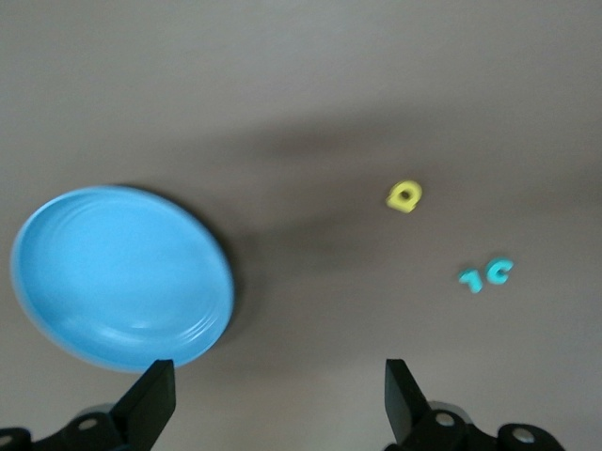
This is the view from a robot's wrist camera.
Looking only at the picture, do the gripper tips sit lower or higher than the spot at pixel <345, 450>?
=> The gripper tips are higher in the picture.
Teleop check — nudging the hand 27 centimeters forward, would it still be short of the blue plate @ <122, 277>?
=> No
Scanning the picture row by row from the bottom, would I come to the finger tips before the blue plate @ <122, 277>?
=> Yes.
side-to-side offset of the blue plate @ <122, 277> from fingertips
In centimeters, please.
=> My estimate is 16.8 centimeters left.
